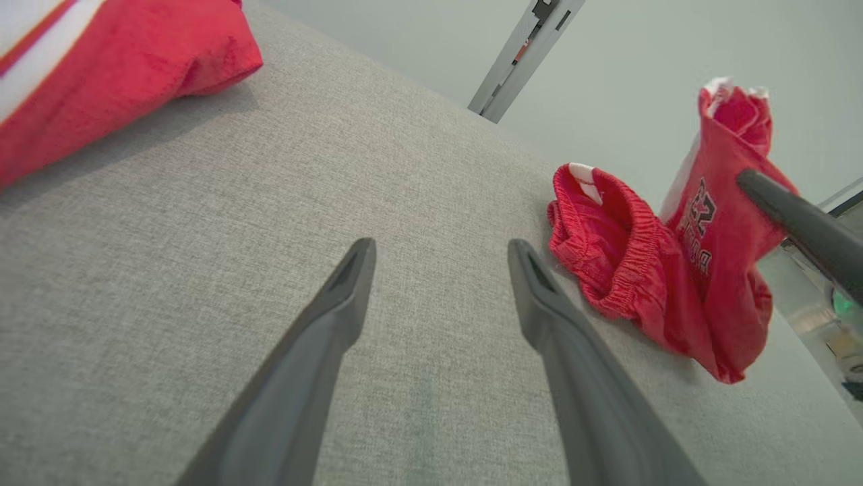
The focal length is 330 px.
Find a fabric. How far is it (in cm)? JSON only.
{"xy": [145, 59], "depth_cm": 14.0}
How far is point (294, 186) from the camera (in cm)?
18.1
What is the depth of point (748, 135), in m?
0.203
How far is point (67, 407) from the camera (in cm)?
9.4
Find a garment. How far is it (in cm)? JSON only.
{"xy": [666, 274], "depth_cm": 21.5}
